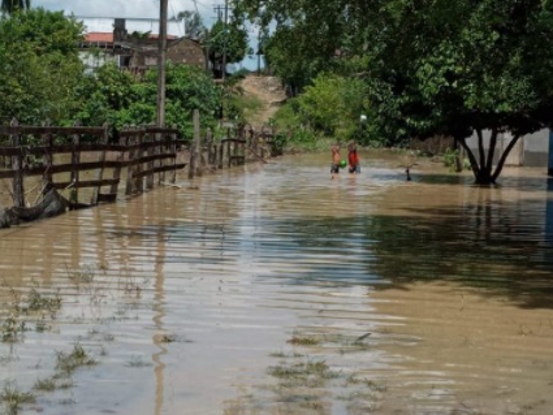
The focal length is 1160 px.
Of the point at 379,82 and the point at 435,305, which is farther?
the point at 379,82

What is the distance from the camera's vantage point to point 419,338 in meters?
8.87

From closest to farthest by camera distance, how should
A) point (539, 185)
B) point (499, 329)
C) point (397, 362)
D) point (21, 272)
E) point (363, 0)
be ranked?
1. point (397, 362)
2. point (499, 329)
3. point (21, 272)
4. point (363, 0)
5. point (539, 185)

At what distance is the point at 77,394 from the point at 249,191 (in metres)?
22.4

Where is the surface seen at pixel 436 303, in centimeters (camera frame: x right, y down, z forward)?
(147, 89, 1070)

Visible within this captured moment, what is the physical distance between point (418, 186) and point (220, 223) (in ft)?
52.0

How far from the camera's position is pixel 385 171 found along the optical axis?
47.1 m

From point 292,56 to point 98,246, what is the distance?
4.47 metres

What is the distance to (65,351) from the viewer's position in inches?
316

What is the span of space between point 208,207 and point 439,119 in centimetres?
1447

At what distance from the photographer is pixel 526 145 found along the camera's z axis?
53544mm

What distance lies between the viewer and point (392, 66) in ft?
60.4

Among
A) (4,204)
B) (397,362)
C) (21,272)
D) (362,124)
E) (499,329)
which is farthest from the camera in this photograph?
(362,124)

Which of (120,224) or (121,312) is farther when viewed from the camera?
(120,224)

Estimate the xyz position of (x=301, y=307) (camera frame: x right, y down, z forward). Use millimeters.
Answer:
(219, 888, 10286)

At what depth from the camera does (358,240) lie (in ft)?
55.0

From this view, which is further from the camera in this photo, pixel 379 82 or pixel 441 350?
pixel 379 82

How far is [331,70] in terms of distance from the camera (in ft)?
59.9

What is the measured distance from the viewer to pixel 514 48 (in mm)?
16378

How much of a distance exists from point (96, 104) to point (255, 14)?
33253mm

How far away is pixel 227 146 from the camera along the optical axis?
4538 centimetres

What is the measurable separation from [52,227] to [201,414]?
1170 cm

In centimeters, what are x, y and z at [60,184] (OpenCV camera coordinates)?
(-380, -41, 2043)
